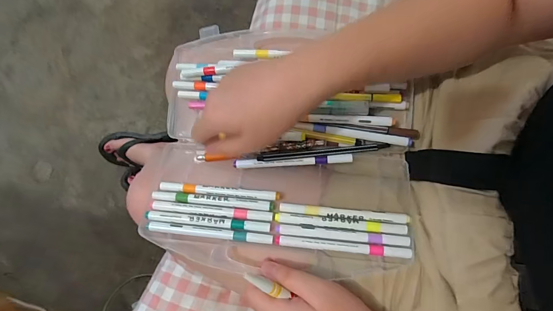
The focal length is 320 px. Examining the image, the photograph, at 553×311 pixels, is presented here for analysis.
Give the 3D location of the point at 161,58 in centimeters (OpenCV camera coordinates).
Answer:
(-32.3, -27.4, 89.4)

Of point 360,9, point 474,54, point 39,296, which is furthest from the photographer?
point 39,296

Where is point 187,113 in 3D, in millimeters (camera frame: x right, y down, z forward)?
(-108, -51, 384)

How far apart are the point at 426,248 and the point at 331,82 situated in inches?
7.27

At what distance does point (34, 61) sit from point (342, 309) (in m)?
0.992

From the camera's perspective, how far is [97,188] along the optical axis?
2.751 feet

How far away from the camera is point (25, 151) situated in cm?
83.8

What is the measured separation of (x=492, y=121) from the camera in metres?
0.286

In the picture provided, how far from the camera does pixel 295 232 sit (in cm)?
32.6

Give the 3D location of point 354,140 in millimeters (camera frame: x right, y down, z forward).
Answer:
(87, -16, 351)

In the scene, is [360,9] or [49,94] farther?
[49,94]

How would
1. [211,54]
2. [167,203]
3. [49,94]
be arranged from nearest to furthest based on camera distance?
[167,203]
[211,54]
[49,94]

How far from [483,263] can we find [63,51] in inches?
40.73

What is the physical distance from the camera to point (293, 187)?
0.358 metres

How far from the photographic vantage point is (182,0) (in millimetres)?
984

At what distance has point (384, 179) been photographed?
15.12 inches

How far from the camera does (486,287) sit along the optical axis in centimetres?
25.9

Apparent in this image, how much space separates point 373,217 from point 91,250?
766 millimetres

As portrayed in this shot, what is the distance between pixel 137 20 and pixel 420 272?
958 mm

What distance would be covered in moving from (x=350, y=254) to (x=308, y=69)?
187 millimetres

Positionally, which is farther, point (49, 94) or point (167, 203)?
point (49, 94)

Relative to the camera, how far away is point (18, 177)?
81.9cm

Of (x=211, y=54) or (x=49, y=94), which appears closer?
(x=211, y=54)
